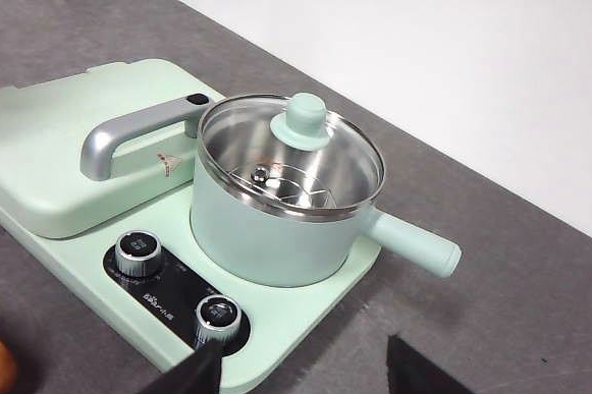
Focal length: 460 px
To tow the knob at (x=138, y=249) farther from the lid at (x=249, y=131), which way should the robot drag it, right or left?
A. left
B. right
=> A
Which way should the knob at (x=138, y=249) slide to get closer to the centre of the photo, left or right?
A. right
B. left
=> A
